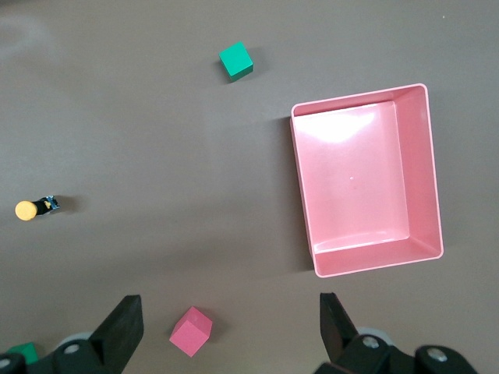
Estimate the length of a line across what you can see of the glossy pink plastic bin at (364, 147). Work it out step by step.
True span ≈ 32.7 cm
Opposite edges: (356, 95), (383, 267)
Span in the image = √((383 − 356)² + (267 − 95)²) = 174 px
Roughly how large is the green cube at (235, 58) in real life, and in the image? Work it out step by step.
True span ≈ 5.8 cm
Opposite edges: (229, 47), (244, 75)
Span in the image = √((244 − 229)² + (75 − 47)²) = 32 px
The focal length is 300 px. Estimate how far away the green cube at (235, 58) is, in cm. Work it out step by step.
Depth = focal length × true span ÷ span in the image = 300 × 5.8 ÷ 32 = 54.4 cm
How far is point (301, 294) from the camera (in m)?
0.67
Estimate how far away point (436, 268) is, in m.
0.66
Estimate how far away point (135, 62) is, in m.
0.61
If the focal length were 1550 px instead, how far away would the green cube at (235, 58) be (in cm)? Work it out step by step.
Depth = focal length × true span ÷ span in the image = 1550 × 5.8 ÷ 32 = 280.9 cm
